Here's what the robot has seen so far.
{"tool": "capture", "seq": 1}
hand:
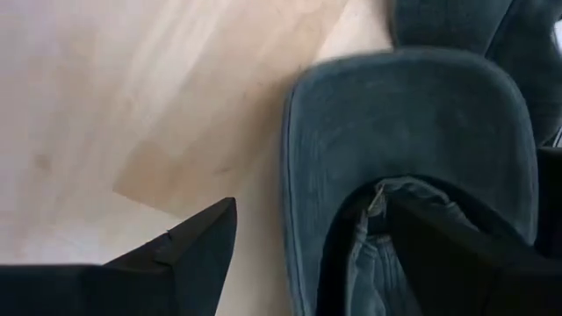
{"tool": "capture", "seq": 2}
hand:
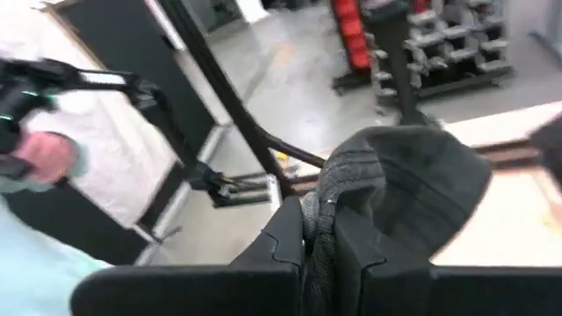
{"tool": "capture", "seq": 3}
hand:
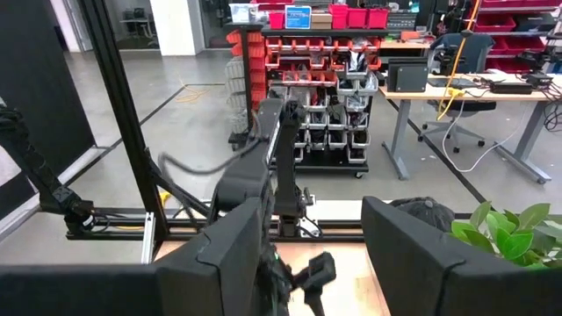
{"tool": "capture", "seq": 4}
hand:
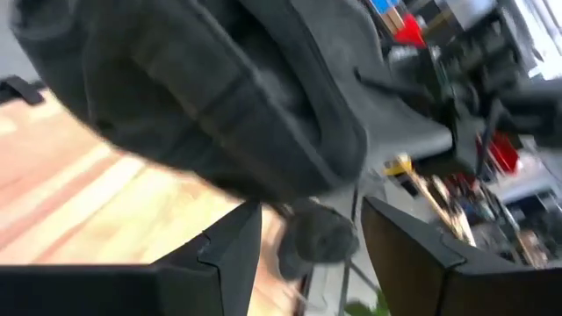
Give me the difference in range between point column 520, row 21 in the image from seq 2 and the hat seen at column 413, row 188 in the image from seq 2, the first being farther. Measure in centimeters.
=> 251.8 cm.
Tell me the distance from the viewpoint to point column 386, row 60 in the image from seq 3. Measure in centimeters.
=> 248.0 cm.
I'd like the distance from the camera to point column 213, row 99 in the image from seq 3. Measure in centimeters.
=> 455.4 cm.
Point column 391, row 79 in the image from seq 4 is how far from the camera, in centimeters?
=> 26.1 cm.
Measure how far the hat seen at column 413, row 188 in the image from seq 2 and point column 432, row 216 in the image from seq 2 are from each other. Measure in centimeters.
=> 1.7 cm.
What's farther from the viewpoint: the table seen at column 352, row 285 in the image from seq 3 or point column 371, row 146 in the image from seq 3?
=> Point column 371, row 146 in the image from seq 3.
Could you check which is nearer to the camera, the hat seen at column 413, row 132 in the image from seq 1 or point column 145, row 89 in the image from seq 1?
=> Point column 145, row 89 in the image from seq 1.
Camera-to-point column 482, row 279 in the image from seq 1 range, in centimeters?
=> 6.0 cm.
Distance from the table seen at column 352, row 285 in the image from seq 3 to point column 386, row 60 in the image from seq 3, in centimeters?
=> 227.7 cm.
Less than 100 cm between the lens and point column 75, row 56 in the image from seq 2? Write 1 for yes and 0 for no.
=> 0
